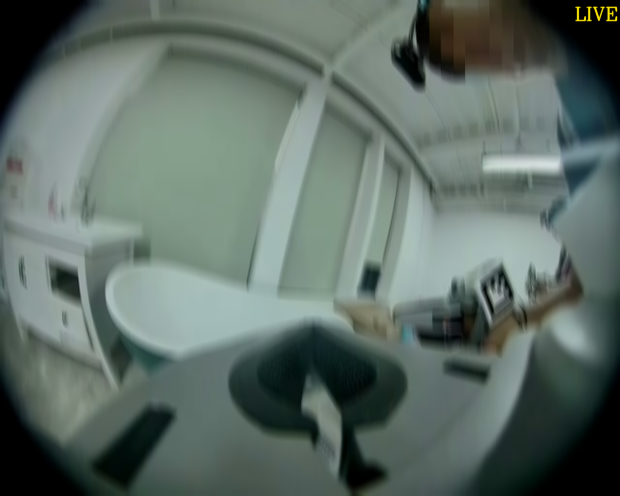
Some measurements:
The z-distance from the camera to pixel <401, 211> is 205.2 centimeters.
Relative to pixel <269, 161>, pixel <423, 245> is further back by 133.6 centimeters.
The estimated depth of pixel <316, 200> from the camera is 140.7 centimeters.
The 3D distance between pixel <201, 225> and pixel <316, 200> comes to 103.9 centimeters.
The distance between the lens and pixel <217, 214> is 98.4 centimeters.
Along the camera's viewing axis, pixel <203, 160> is 86.0 centimeters out.
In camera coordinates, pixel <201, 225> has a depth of 93.4 centimeters.
